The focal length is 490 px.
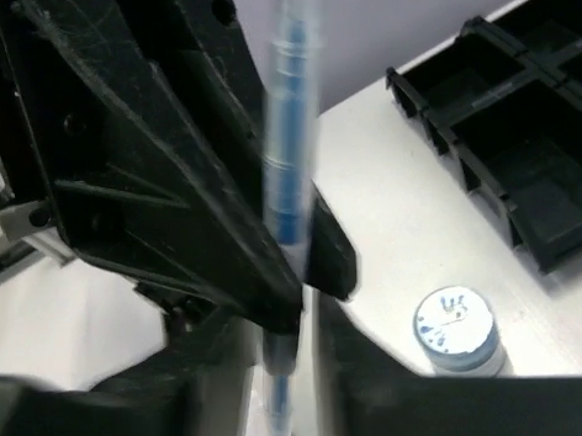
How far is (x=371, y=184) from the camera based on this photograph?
24.29 inches

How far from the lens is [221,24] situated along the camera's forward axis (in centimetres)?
12.9

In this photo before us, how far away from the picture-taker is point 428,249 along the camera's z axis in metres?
0.520

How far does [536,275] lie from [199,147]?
42.5 cm

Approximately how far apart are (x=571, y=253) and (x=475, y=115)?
0.173m

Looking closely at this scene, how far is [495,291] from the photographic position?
0.457 metres

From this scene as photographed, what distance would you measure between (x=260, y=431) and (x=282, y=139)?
43.2 cm

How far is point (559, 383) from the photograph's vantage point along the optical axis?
0.033 m

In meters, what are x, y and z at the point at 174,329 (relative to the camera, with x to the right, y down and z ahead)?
(-0.149, 0.143, 0.619)

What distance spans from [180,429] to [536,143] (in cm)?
56.3

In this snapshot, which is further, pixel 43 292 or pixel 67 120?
pixel 43 292

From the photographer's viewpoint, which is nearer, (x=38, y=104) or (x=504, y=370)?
(x=38, y=104)

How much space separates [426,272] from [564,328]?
0.140 m

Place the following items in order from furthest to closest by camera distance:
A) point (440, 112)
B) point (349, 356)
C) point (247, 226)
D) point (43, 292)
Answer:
1. point (43, 292)
2. point (440, 112)
3. point (247, 226)
4. point (349, 356)

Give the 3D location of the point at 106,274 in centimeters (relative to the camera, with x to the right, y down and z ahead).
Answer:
(-28.7, 8.8, 75.5)

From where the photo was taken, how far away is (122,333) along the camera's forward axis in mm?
660

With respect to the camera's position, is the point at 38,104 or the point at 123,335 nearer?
the point at 38,104

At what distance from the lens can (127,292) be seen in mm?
707

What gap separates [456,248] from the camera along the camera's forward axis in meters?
0.505

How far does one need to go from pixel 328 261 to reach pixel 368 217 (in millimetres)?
475

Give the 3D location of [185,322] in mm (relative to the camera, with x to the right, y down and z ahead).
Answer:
(-131, 129, 599)

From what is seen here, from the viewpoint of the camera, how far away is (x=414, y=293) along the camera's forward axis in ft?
1.625

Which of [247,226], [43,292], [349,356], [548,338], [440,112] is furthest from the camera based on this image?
[43,292]
